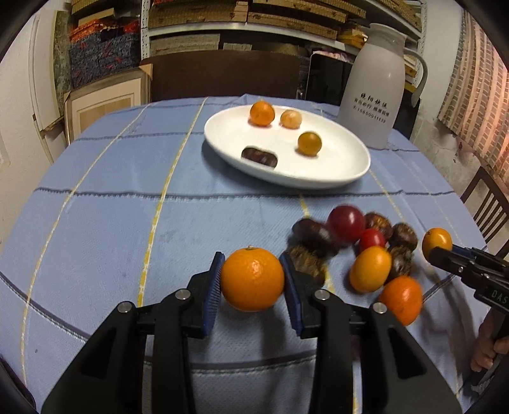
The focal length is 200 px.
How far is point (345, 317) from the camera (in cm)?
6.1
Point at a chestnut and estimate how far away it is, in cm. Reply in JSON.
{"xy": [259, 157], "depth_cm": 21.5}
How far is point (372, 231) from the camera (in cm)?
16.2
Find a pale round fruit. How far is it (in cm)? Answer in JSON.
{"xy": [290, 118], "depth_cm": 33.5}
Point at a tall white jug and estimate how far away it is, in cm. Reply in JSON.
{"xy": [375, 86], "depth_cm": 27.8}
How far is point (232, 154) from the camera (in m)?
0.20
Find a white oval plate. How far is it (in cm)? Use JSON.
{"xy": [344, 166], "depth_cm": 27.3}
